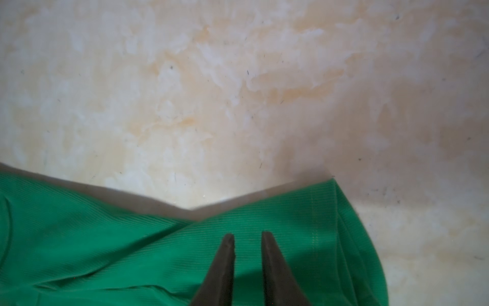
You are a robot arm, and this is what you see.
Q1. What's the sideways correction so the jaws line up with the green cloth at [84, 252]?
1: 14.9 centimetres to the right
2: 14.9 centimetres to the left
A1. 2

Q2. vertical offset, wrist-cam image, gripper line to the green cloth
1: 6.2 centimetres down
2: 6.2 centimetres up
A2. 1

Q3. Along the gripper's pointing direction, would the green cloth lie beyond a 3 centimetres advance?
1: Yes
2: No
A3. 1

